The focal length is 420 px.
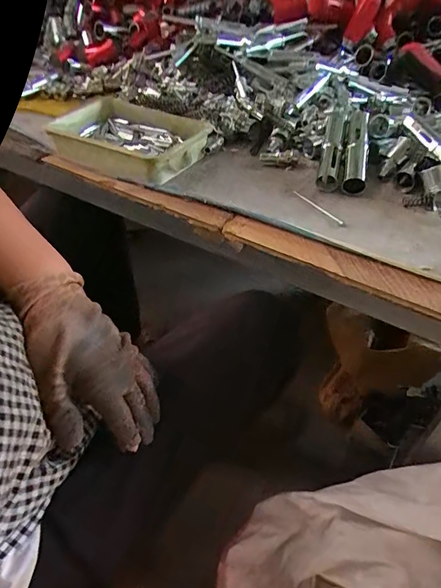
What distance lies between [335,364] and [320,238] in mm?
570

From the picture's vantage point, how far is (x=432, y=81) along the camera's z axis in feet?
2.403

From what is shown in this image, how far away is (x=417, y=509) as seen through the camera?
0.460 meters

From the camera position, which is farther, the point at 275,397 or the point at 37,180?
the point at 275,397

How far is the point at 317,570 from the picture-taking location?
0.453 metres

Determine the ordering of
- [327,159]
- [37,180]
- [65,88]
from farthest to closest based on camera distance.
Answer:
1. [65,88]
2. [37,180]
3. [327,159]

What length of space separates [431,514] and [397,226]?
0.317m

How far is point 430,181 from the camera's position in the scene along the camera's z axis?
1.685 ft

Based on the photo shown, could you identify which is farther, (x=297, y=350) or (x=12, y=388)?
(x=297, y=350)

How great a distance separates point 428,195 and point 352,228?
112 millimetres

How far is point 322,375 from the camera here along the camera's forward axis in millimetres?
989

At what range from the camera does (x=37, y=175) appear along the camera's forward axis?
0.679 metres

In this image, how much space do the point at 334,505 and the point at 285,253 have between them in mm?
295

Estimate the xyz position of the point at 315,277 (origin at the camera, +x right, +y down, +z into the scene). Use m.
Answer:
(0.102, -0.017, 0.449)

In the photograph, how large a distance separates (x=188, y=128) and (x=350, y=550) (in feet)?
1.892

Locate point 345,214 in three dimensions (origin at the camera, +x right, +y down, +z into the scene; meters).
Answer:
(0.147, -0.094, 0.494)

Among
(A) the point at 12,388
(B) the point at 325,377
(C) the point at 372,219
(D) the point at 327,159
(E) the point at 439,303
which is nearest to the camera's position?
(A) the point at 12,388

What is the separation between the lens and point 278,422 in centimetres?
103.8

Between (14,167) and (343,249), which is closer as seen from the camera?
(343,249)

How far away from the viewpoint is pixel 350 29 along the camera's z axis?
3.041 ft

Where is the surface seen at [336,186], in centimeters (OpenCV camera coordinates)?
(14.6, -13.6, 52.7)

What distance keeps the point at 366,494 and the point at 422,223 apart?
12.50 inches

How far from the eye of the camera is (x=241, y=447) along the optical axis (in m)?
1.005
